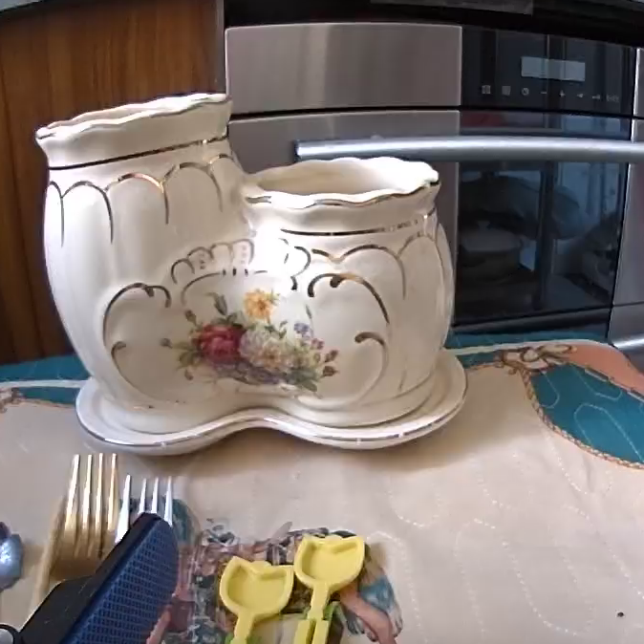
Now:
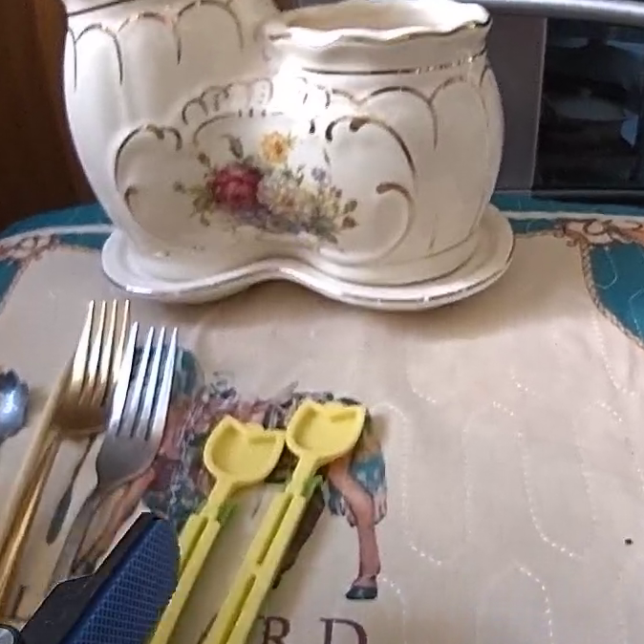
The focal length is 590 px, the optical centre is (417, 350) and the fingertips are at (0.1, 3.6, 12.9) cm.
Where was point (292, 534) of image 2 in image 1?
out of view
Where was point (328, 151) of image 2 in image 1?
[310, 306]
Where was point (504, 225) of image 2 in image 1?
[455, 363]
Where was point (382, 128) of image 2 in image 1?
[359, 283]
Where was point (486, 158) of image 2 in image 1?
[442, 304]
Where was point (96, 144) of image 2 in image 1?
[81, 300]
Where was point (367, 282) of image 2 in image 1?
[343, 425]
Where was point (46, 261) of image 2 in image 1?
[12, 414]
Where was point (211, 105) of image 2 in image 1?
[197, 264]
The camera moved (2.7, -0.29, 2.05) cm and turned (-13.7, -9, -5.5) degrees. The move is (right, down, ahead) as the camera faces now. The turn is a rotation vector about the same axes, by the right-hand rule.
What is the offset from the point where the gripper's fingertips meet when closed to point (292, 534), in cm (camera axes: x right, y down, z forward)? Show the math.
Same point in image 1: out of view, so can't triangulate
Depth by eye: about 15.9 cm
Right of the camera: about -3.5 cm
Down from the camera: about 5.2 cm
From the fingertips = (right, down, depth) - fingertips = (-3.5, 5.2, 15.9) - (0.1, 3.6, 12.9) = (-3.6, 1.6, 3.0) cm
Between the fingers? no
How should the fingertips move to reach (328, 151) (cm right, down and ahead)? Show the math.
Same point in image 1: (310, 306)
Lens distortion: small
With the camera's turn undone = (310, 306) rotated by (13.7, 9, 5.5) degrees = (413, 154)
Parallax in x = 413 - 328 = 85 px
Pixels from centre = 413 - 417 = -4 px
Depth = (focal length * move right - pixels from centre * move ahead) / parallax = (590 * 2.7 - (-4) * 2.05) / 85 = (1593 - (-8.2)) / 85 = 1601.2 / 85 = 18.8 cm
Right of the camera: about -3.0 cm
Down from the camera: about -6.7 cm
From the fingertips = (right, down, depth) - fingertips = (-3.0, -6.7, 18.8) - (0.1, 3.6, 12.9) = (-3.1, -10.3, 5.9) cm
Between the fingers? no
